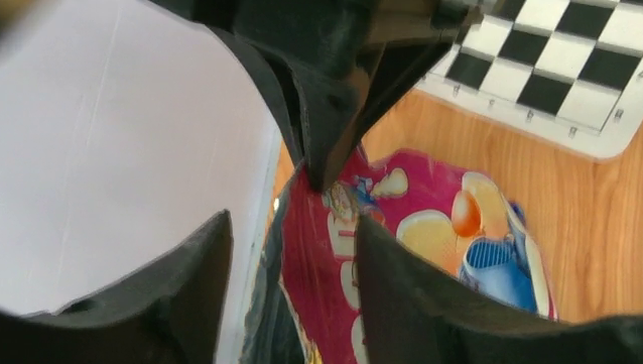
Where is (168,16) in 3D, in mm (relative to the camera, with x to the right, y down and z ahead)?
(-153, -165, 421)

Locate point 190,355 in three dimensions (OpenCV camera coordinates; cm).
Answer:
(-2.7, 3.5, 8.8)

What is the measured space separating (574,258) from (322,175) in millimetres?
312

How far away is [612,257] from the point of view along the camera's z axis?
0.365 meters

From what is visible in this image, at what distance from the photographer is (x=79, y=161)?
1.189 feet

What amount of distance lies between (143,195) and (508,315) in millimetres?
405

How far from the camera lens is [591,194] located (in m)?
0.379

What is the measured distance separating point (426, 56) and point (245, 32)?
9.7 cm

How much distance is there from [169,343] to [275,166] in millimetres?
487

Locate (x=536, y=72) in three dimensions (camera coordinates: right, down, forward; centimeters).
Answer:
(20.0, -10.3, 41.4)

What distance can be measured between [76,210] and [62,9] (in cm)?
16.7

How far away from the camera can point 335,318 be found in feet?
0.529

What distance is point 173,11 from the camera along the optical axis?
0.079 meters

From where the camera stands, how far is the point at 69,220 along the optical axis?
1.183 feet

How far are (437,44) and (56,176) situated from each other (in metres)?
0.329

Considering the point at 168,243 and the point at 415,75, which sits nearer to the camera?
the point at 415,75

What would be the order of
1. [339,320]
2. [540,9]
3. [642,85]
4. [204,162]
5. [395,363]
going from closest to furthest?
[395,363], [339,320], [642,85], [540,9], [204,162]

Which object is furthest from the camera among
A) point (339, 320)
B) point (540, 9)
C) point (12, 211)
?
point (540, 9)

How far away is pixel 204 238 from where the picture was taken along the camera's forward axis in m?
0.114

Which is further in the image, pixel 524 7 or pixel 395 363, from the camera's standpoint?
pixel 524 7

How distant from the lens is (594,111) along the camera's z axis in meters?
0.386

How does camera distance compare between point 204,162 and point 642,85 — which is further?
point 204,162

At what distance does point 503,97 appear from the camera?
16.76 inches
